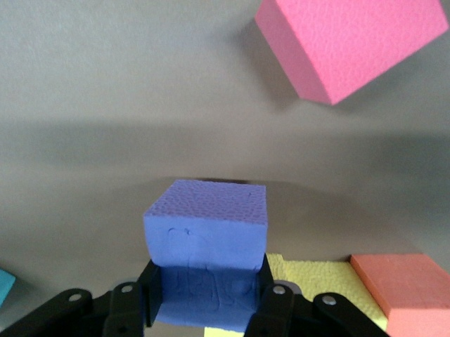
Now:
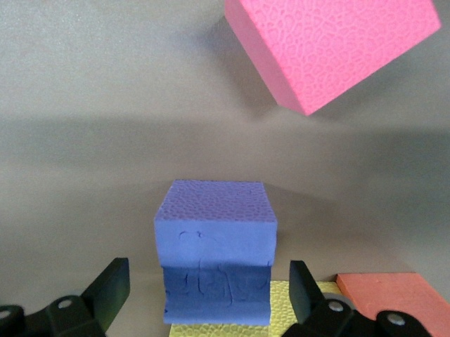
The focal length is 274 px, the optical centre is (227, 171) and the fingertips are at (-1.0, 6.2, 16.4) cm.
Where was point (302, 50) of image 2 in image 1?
[331, 48]
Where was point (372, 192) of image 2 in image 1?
[378, 186]
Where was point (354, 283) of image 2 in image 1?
[367, 262]
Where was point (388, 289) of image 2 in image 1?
[399, 267]
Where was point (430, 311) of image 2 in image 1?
[436, 285]
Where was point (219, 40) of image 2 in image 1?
[249, 41]
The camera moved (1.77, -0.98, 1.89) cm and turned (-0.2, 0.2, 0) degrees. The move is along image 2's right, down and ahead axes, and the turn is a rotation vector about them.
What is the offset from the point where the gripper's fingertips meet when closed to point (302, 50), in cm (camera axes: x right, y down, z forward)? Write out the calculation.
Match in image 1: (331, 48)
Lens distortion: small
Corrected for the turn = (331, 48) rotated by (0.2, -0.2, 0) degrees = (330, 47)
Shift in x = 330 − 302 = 28 px
Pixels from centre = 330 − 227 = 103 px
Depth = (focal length × move right − pixels from centre × move ahead) ÷ shift = (274 × 1.77 − 103 × 1.89) ÷ 28 = (484.98 − 194.67) ÷ 28 = 290.31 ÷ 28 = 10.4 cm
Right of the camera = (x − centre x) × depth ÷ focal length = (302 − 227) × 10.4 ÷ 274 = 2.8 cm
Down from the camera = (y − centre y) × depth ÷ focal length = (50 − 171) × 10.4 ÷ 274 = -4.6 cm
Offset = (right, down, depth) − fingertips = (2.8, -4.6, 10.4) − (-1.0, 6.2, 16.4) = (3.8, -10.8, -6.0) cm
Is that point where the fingertips would close? no
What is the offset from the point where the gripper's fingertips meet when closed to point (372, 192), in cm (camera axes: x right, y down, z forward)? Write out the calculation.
Match in image 1: (378, 186)
Lens distortion: small
Corrected for the turn = (378, 186) rotated by (0.2, -0.2, 0) degrees = (377, 185)
Shift in y = 185 − 192 = -7 px, too small to triangulate
Estimated depth ≈ 18.5 cm
Right of the camera = (x − centre x) × depth ÷ focal length = (372 − 227) × 18.5 ÷ 274 = 9.8 cm
Down from the camera = (y − centre y) × depth ÷ focal length = (192 − 171) × 18.5 ÷ 274 = 1.4 cm
Offset = (right, down, depth) − fingertips = (9.8, 1.4, 18.5) − (-1.0, 6.2, 16.4) = (10.8, -4.8, 2.1) cm
Is that point where the fingertips would close? no
